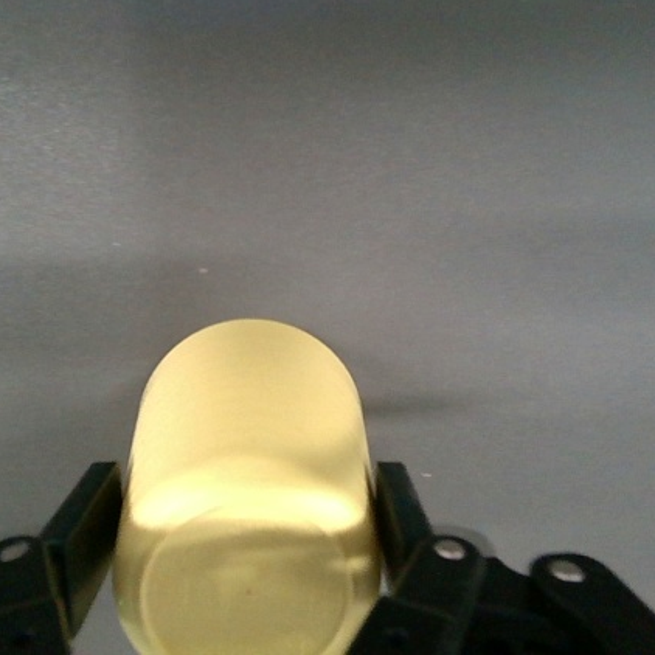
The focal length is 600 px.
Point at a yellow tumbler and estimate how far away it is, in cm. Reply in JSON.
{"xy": [247, 554], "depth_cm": 11.9}
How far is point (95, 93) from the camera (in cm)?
18.3
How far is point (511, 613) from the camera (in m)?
0.100
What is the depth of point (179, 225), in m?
0.190
